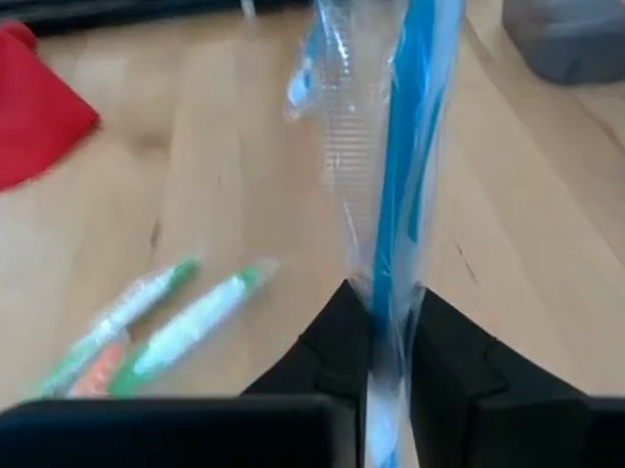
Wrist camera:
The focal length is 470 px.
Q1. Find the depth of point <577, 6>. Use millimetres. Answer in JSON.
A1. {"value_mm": 298}

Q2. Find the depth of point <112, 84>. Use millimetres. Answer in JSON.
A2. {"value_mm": 394}

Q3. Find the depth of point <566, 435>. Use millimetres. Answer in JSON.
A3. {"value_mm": 40}

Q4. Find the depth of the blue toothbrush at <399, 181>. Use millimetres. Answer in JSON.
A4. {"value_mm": 83}

